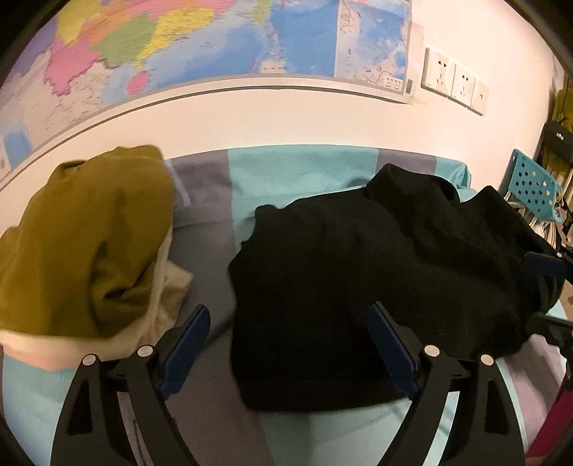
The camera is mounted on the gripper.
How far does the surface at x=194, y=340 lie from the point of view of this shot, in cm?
That's 9.2cm.

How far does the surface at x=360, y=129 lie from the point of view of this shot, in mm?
The depth is 328mm.

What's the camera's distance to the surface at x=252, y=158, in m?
About 0.313m from the camera.

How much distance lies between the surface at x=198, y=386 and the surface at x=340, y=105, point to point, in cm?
39.6cm or so.

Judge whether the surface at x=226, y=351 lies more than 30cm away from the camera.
no

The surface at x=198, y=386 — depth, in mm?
Close to 140mm.

